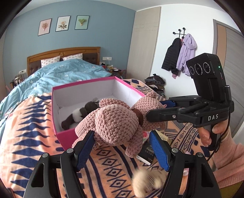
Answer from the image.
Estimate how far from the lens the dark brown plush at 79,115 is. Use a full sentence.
The camera depth at the dark brown plush at 79,115 is 10.3 inches.
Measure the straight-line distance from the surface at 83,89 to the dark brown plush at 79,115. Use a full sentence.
distance from the surface at 83,89 to the dark brown plush at 79,115 is roughly 5.7 inches
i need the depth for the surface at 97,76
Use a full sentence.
From the viewpoint of this photo, the surface at 97,76 is 43.3 inches away.
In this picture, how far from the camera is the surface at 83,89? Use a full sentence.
From where the picture was taken, the surface at 83,89 is about 14.3 inches away.
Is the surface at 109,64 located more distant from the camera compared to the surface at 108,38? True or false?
True.
